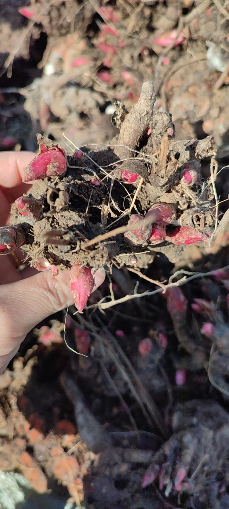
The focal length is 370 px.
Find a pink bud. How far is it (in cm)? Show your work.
Pixel: (81, 285)
Edge pixels: (80, 265), (81, 310)
Span in the image = √((81 − 80)² + (310 − 265)²) = 45 px
True span ≈ 2.3 cm
Depth = focal length × true span / span in the image = 370 × 2.3 / 45 = 18.9 cm
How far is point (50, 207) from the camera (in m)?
0.190
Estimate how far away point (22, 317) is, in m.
0.238
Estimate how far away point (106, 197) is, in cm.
21.0
